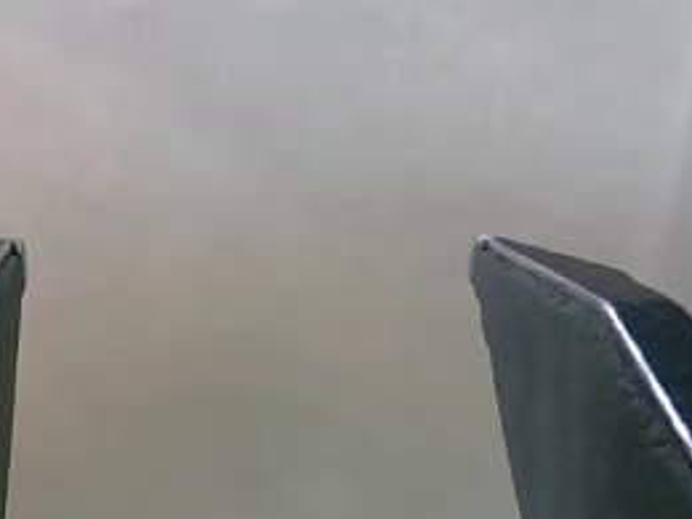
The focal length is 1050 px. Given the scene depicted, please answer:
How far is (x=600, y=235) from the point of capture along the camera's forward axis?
0.281m

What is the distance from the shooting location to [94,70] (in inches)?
10.24

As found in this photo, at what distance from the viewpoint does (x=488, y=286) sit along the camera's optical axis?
0.344 ft

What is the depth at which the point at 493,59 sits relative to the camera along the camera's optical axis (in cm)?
32.2

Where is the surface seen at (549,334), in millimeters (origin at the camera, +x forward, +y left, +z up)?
(89, -16, -6)

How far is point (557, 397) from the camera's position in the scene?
8.7cm

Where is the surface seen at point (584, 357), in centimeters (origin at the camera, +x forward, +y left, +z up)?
(8.2, -1.7, -0.7)

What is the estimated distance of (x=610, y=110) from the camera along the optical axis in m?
0.324

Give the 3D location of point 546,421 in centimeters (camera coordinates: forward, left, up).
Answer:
(9.0, -1.6, -1.3)

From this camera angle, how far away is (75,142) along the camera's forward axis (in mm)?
242

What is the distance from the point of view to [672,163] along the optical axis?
31.3cm

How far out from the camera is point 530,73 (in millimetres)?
324
